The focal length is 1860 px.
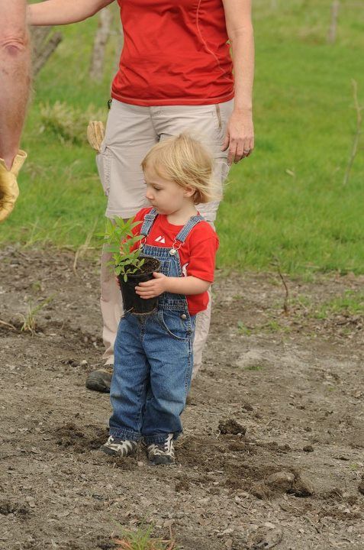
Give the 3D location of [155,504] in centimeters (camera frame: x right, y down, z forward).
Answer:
(-9, 78, 634)

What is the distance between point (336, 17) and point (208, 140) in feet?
142

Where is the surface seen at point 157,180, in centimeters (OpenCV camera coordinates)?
(-9, -34, 675)

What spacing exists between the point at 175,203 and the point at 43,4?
1927mm

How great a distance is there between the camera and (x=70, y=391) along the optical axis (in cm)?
860

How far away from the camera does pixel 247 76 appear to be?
7.70m

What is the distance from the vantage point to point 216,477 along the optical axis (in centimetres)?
694

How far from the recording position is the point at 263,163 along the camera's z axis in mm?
20031

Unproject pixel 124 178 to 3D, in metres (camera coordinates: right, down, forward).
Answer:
(-0.26, -0.43, 8.31)

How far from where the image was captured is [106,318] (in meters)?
8.88

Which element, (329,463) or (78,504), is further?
(329,463)

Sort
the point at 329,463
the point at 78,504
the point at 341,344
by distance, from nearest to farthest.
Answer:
the point at 78,504
the point at 329,463
the point at 341,344

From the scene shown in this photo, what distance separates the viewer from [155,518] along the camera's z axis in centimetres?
615

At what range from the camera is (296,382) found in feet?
31.9

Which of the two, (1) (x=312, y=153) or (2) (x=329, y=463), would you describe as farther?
(1) (x=312, y=153)

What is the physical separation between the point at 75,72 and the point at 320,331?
17.6 meters

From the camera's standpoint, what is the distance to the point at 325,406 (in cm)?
913

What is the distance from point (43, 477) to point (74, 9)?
2.58 meters

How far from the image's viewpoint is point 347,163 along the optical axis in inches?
811

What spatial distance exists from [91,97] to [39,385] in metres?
15.2

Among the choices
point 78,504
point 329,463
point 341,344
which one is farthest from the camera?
point 341,344

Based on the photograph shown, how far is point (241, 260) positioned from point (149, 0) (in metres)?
6.13
